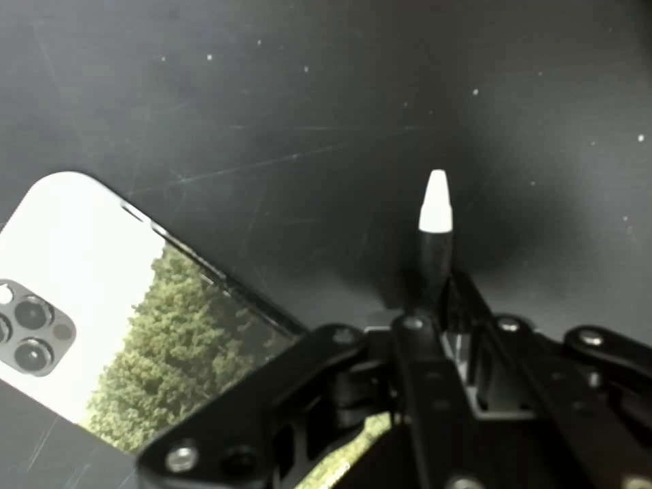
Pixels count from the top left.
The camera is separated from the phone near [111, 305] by 165 millimetres.
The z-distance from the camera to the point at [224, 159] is 160 millimetres.
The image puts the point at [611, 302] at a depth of 172 millimetres.
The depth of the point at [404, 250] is 167 millimetres.
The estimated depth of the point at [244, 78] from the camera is 153 millimetres.
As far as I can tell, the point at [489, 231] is 165 millimetres from the camera.
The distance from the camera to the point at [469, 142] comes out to 157 millimetres.
